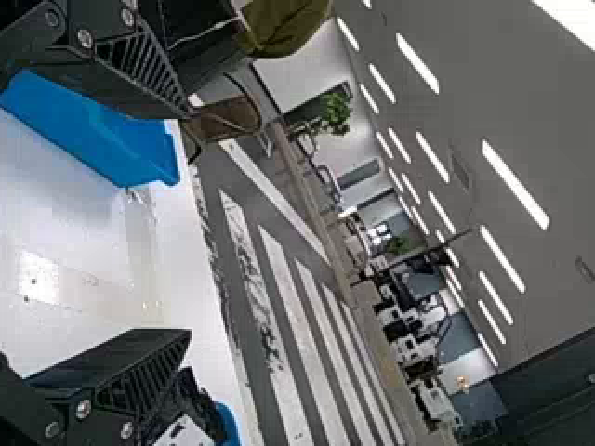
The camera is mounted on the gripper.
(1) What's the camera depth reading for point (592, 175)?
Solution: approximately 2.92m
(2) Estimate how far from the lens point (493, 118) is.
Solution: approximately 4.15m
(3) Who's closer to the camera, point (579, 168) or point (462, 357)?
Solution: point (579, 168)
(4) Depth reading at point (478, 145)?
Solution: approximately 4.91m
(5) Quick one: depth of point (439, 95)?
Solution: approximately 5.39m
